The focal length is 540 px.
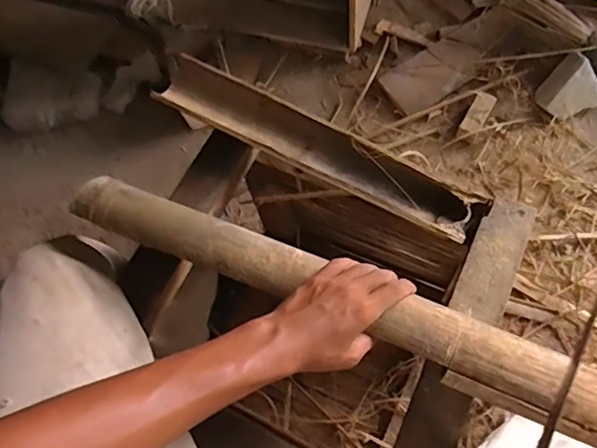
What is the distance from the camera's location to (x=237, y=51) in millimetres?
1303

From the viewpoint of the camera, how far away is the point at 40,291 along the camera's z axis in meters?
0.546

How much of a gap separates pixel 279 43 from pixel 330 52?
0.126m

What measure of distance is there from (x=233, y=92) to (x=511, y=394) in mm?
476

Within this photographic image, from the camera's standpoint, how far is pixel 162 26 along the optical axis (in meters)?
1.316

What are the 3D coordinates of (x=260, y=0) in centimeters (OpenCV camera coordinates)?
(-9.1, -54.8, 131.7)

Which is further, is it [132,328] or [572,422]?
[132,328]

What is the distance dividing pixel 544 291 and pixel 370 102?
557 millimetres

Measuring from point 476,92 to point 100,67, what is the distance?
0.866 meters

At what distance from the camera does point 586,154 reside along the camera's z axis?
1136 mm

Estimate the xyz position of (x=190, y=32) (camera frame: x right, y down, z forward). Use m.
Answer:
(-0.261, -0.465, 1.314)

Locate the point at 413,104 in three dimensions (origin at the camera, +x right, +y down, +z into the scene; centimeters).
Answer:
(26.1, -27.0, 119.7)

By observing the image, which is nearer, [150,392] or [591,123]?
[150,392]

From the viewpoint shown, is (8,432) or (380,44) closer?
(8,432)

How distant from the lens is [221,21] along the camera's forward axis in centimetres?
134.6

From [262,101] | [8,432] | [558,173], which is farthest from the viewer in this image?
[558,173]

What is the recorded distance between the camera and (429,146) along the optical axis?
118.3 cm

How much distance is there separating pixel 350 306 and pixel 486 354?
136mm

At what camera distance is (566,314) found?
0.985 meters

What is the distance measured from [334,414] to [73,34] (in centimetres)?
101.9

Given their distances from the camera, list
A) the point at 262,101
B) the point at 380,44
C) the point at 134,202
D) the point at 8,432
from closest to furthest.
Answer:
the point at 8,432 < the point at 134,202 < the point at 262,101 < the point at 380,44

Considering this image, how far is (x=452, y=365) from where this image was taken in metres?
0.488

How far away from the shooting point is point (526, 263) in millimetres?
1056
